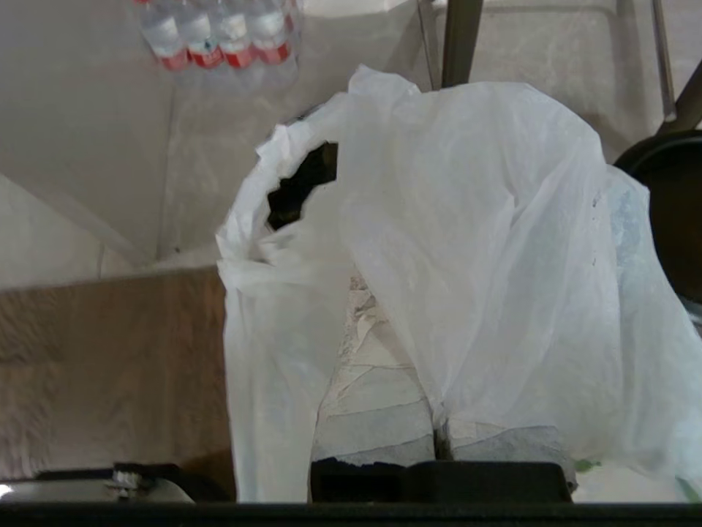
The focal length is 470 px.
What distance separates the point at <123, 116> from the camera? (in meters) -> 0.754 meters
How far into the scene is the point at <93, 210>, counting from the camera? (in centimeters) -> 65.3 centimeters
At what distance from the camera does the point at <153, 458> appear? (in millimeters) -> 699 millimeters
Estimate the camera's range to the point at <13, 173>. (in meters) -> 0.554 meters
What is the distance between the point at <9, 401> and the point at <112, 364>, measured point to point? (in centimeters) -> 16.7 centimeters
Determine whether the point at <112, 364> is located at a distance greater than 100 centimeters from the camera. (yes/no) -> No
